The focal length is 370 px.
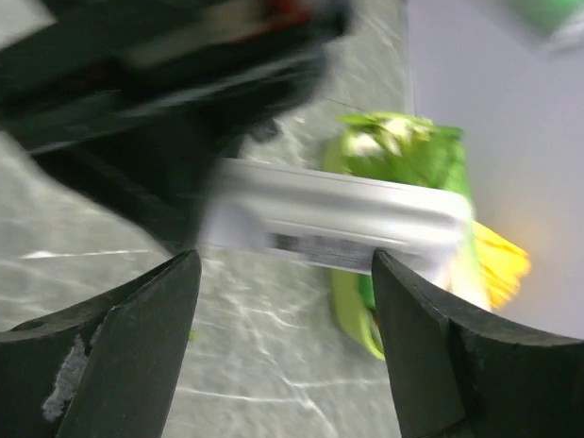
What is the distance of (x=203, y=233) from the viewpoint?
149 mm

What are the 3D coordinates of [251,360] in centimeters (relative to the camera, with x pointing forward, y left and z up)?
(46.9, 5.1, -17.8)

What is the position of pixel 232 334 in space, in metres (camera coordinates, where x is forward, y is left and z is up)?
(0.455, 0.072, -0.141)

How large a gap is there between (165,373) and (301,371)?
440 millimetres

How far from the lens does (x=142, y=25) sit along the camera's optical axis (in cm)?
7.4

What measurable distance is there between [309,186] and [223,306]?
34.2 centimetres

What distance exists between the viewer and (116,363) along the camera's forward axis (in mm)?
85

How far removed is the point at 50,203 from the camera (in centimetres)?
34.3

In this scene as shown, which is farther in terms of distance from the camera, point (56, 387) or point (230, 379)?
point (230, 379)

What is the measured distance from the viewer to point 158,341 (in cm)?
10.9

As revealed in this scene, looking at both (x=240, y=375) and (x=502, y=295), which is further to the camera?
(x=502, y=295)

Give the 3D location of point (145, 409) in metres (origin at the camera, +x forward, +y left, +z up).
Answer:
(0.101, 0.040, -0.052)

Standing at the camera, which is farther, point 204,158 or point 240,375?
point 240,375

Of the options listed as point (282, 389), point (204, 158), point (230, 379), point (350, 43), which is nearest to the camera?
point (204, 158)

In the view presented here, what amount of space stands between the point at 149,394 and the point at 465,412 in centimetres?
8.1

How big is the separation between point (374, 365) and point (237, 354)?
0.271 m

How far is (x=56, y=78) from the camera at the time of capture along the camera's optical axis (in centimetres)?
9.0

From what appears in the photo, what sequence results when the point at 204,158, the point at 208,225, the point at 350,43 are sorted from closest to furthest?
the point at 204,158 → the point at 208,225 → the point at 350,43

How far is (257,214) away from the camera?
146 mm

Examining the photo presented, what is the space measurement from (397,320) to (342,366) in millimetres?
502

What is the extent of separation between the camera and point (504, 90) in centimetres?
60.7

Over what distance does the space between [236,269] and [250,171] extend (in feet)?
1.094

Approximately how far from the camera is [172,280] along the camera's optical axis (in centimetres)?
12.0
